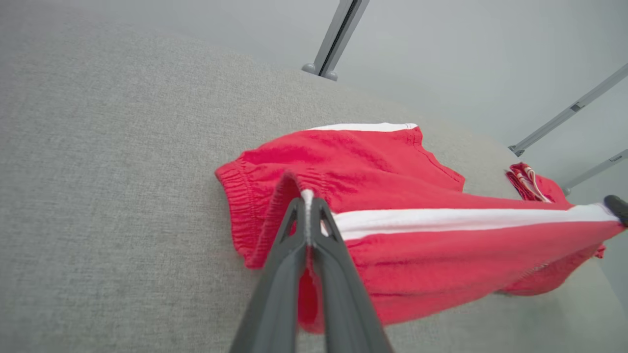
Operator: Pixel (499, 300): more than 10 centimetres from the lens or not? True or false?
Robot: True
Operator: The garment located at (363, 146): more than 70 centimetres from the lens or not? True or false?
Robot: False
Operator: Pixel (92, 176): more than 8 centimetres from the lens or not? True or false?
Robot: True
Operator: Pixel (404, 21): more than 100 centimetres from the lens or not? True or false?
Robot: False
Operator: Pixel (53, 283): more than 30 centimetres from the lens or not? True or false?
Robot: False
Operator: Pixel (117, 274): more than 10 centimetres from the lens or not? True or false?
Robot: True
